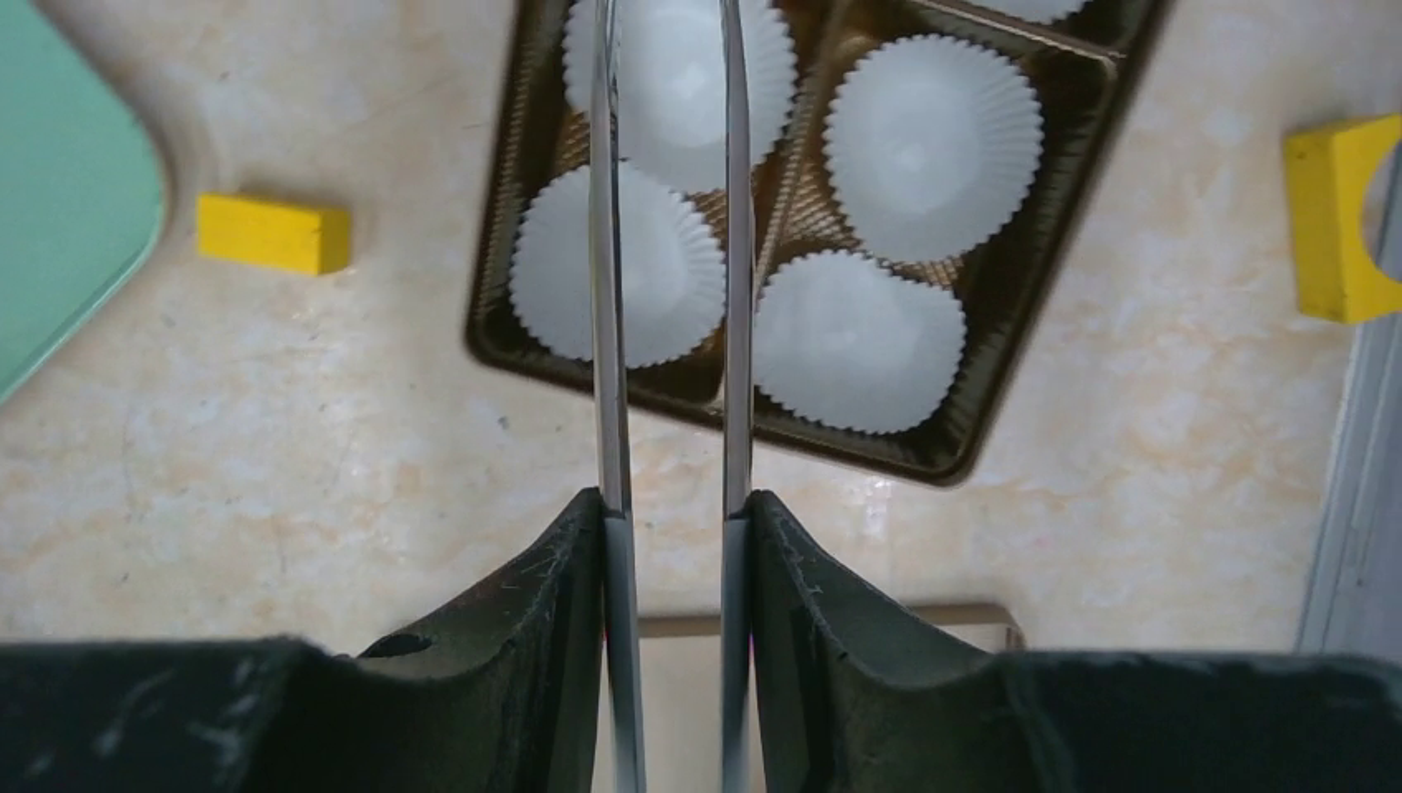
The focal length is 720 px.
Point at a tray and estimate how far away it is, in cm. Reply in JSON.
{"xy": [1078, 56], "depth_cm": 23.6}
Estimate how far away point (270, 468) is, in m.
0.340
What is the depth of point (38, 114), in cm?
29.1
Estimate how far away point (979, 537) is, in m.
0.340
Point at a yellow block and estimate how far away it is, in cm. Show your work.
Location: (255, 232)
Opposite edges: (269, 265), (277, 203)
Apparent span = sqrt((277 - 269)**2 + (265 - 203)**2) = 63 px
Actual span ~ 2.5 cm
Distance from the camera = focal length * actual span / apparent span = 720 * 2.5 / 63 = 28.6 cm
